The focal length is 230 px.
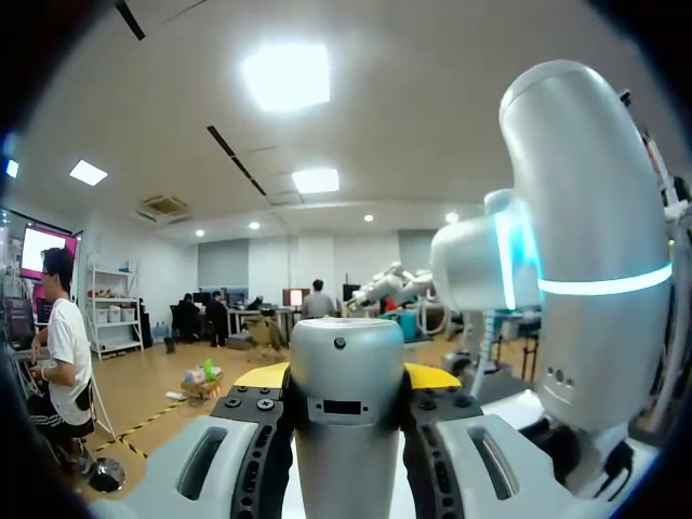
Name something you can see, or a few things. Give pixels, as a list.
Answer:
- grey cylindrical probe (346, 443)

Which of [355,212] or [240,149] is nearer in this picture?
[240,149]

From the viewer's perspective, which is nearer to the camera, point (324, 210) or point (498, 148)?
point (498, 148)

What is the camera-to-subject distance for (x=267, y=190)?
3154 mm

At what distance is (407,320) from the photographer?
1.377 meters

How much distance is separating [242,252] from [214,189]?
2187 millimetres

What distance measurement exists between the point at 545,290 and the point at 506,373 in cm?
208.3

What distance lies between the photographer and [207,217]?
370.0 centimetres

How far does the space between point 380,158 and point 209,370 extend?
3.109 metres

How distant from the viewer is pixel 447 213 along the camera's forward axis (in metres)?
4.317

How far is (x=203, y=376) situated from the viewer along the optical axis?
177.0cm

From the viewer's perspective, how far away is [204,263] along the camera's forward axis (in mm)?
4692

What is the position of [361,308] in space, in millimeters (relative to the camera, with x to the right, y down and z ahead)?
(71, 291, 1602)

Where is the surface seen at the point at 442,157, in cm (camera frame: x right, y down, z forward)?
(114.0, -138.1, 247.3)

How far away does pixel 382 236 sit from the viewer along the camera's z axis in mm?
4852

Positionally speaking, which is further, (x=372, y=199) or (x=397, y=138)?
(x=372, y=199)

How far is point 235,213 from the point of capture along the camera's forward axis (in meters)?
3.785

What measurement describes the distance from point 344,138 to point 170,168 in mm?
2166
